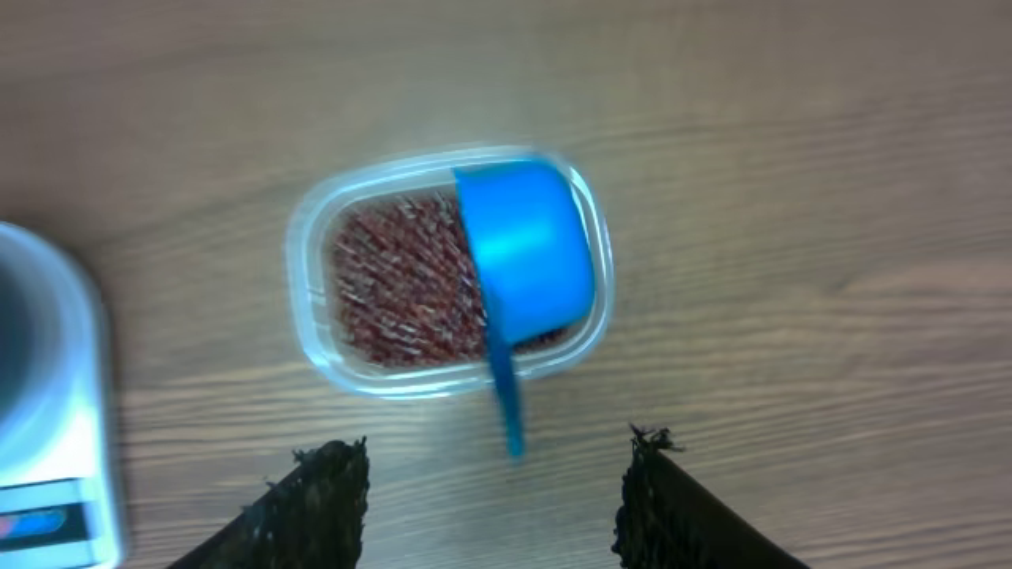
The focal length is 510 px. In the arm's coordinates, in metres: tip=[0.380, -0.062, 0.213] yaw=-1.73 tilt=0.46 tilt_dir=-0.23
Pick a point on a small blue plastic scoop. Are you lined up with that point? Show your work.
Small blue plastic scoop: at (517, 206)
Spot straight below the gripper: (490, 359)
Offset right in the picture ≈ 0.010 m
Offset up in the picture ≈ 0.069 m
Picture right, in the arm's axes = (cos(yaw), sin(yaw)) = (cos(-1.73), sin(-1.73)) = (-0.159, -0.987)
Picture up, in the arm's axes = (-sin(yaw), cos(yaw)) = (0.987, -0.159)
Move = offset right · picture right + offset up · picture up = 0.010 · (-0.159, -0.987) + 0.069 · (0.987, -0.159) = (0.067, -0.021) m
New position = tip + move = (0.380, -0.062) + (0.067, -0.021) = (0.447, -0.083) m
Length of the move = √(0.067² + (-0.021)²) = 0.070 m
Lined up (within 0.02 m)? 0.070 ≥ 0.02, so no
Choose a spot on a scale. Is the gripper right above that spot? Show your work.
Scale: at (60, 498)
Spot straight below the gripper: (490, 359)
Offset right in the picture ≈ -0.253 m
Offset up in the picture ≈ -0.090 m
Picture right, in the arm's axes = (cos(yaw), sin(yaw)) = (cos(-1.73), sin(-1.73)) = (-0.159, -0.987)
Picture up, in the arm's axes = (-sin(yaw), cos(yaw)) = (0.987, -0.159)
Move = offset right · picture right + offset up · picture up = -0.253 · (-0.159, -0.987) + (-0.090) · (0.987, -0.159) = (-0.049, 0.264) m
New position = tip + move = (0.380, -0.062) + (-0.049, 0.264) = (0.331, 0.202) m
Length of the move = √((-0.049)² + 0.264²) = 0.269 m
Lined up (within 0.02 m)? 0.269 ≥ 0.02, so no
